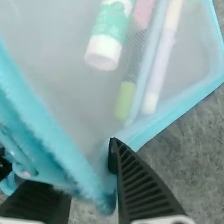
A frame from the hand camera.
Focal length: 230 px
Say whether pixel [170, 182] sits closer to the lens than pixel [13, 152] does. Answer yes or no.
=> No.
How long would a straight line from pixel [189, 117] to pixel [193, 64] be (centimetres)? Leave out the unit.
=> 5
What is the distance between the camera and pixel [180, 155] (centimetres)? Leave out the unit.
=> 21
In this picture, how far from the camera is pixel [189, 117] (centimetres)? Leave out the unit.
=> 21
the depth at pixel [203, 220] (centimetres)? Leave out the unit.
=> 20
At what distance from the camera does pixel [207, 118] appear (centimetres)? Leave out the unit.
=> 21
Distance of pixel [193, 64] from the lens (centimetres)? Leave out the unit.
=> 21
